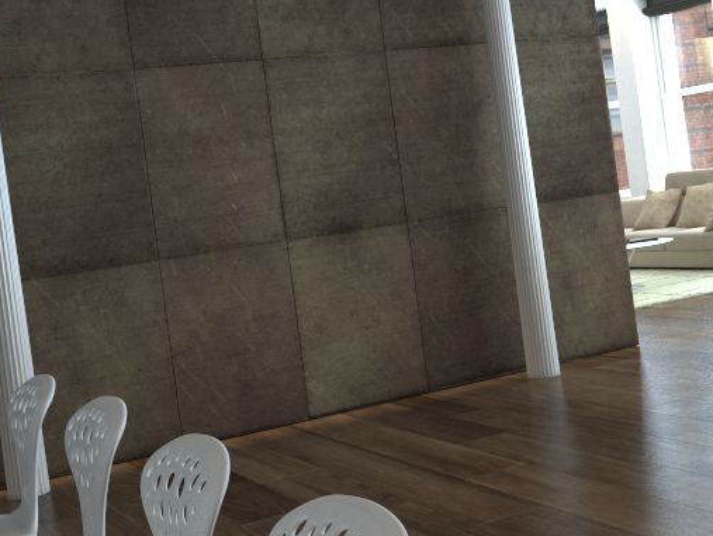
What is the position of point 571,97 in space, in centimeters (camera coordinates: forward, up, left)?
(770, 107, -135)

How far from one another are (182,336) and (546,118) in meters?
2.62

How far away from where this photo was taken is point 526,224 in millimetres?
7213

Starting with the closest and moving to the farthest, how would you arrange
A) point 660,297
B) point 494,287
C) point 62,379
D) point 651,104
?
point 62,379, point 494,287, point 660,297, point 651,104

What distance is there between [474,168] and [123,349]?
7.61 feet

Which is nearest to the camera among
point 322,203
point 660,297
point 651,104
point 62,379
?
point 62,379

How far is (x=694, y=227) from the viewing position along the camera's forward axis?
12229 mm

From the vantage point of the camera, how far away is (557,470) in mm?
5100

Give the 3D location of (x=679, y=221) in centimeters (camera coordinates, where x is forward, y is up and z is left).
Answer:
(1238, 46, -326)

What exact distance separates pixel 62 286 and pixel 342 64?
6.47ft

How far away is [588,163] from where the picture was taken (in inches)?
305

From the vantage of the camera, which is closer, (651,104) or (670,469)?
(670,469)

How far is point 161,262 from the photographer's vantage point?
662 cm

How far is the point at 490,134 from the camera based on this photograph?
294 inches

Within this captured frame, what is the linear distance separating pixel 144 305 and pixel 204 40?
1.45 metres

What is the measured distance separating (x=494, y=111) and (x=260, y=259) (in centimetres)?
173

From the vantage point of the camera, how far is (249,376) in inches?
269

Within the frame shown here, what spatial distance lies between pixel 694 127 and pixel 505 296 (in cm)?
744

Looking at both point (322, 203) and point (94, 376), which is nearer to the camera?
point (94, 376)

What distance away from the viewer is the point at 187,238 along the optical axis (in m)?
6.68

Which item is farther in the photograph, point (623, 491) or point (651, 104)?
point (651, 104)

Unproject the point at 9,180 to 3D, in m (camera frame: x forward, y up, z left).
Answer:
(6.30, 0.44, 1.72)

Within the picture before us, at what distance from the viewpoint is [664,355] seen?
24.4 ft
